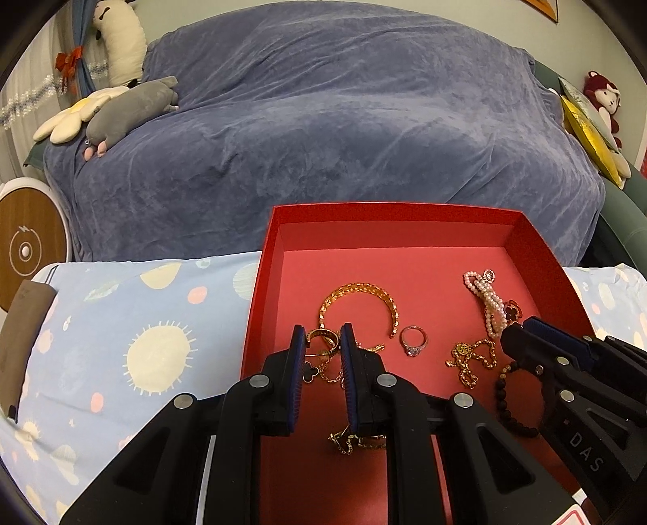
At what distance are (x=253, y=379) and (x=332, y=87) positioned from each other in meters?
0.906

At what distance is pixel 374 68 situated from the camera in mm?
668

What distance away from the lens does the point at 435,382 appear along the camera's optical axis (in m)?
0.144

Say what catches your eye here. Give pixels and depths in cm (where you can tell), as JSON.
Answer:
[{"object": "gold cuff bracelet", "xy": [366, 289]}, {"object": "blue-grey cover", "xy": [344, 120], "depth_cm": 51.4}, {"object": "light blue patterned cloth", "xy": [142, 343], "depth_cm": 15.8}, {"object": "dark bead bracelet", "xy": [502, 409]}, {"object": "black clover chain", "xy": [310, 370]}, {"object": "gold chain", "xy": [464, 350]}]

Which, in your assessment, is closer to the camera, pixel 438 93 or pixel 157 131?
pixel 157 131

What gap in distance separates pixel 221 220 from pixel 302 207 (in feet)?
1.726

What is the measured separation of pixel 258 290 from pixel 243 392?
0.079 meters

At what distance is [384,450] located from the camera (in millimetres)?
117

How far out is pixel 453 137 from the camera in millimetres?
507

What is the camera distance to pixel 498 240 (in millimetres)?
214

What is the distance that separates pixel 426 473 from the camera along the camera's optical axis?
4.0cm

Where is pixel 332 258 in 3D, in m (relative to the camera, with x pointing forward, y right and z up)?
(0.215, 0.007, 0.011)

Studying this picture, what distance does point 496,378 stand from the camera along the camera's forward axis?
0.138 m

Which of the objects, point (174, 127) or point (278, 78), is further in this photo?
point (278, 78)

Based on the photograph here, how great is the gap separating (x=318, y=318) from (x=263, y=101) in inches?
30.06

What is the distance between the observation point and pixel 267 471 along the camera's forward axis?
109mm

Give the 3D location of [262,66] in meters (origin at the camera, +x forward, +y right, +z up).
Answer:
(0.680, -0.233, 0.767)

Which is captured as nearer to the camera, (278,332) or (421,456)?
(421,456)
